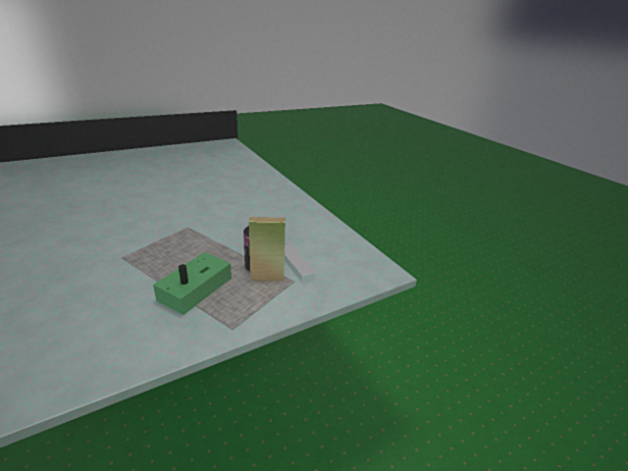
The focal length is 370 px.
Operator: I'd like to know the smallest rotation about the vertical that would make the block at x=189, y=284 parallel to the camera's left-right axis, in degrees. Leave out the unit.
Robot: 60
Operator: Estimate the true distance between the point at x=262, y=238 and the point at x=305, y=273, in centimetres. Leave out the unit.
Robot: 16.1
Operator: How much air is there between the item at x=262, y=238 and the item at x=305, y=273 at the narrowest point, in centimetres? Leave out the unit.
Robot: 3.2
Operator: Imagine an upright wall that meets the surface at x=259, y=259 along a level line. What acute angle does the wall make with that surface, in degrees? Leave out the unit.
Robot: 0
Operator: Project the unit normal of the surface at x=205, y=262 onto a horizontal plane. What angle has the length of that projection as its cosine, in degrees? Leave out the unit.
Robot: 89
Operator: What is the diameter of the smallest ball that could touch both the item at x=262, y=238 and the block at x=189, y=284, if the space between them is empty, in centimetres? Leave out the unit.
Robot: 5.2
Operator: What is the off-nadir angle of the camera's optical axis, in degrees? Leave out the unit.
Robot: 59
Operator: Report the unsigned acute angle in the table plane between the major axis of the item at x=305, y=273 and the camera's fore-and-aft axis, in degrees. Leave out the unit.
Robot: 30
